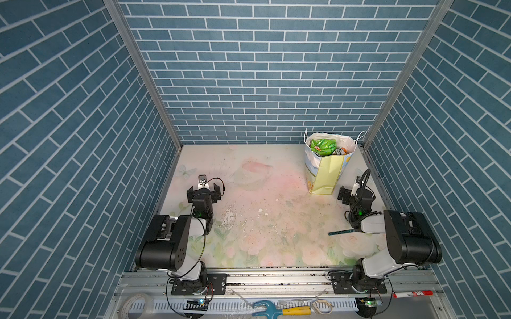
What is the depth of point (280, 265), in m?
0.804
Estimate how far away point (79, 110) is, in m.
0.597
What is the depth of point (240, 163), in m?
1.156
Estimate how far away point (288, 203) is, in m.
0.988
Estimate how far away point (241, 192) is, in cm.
103.2
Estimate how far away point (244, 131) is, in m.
1.214
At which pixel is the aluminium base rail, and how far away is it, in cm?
(301, 285), 76.3 cm
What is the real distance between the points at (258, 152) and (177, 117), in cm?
51.3
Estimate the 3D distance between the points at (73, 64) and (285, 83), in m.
0.780
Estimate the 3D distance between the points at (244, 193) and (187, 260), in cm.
48.9
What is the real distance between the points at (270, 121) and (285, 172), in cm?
31.0
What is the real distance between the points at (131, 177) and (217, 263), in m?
0.513
